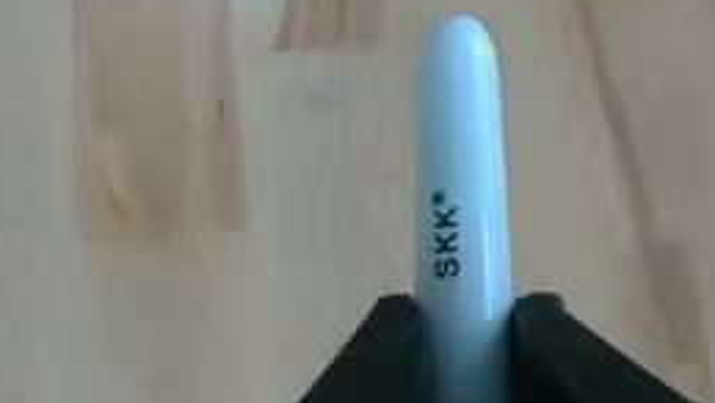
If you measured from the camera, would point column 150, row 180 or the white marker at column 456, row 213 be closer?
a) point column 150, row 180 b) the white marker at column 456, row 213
b)
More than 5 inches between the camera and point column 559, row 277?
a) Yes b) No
a)
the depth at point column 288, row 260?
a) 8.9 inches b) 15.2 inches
a)
